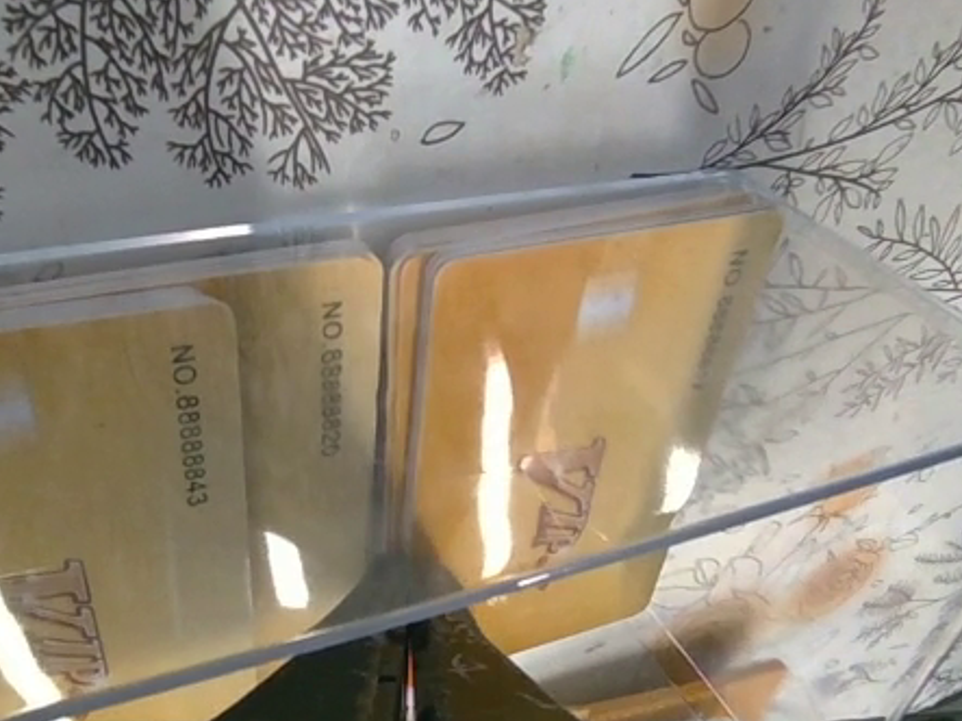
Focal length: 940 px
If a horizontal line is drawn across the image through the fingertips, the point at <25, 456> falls above it.
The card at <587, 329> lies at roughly 13.3 cm from the camera.
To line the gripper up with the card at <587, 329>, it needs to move 2.6 cm to the right.
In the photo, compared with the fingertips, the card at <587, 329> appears higher.
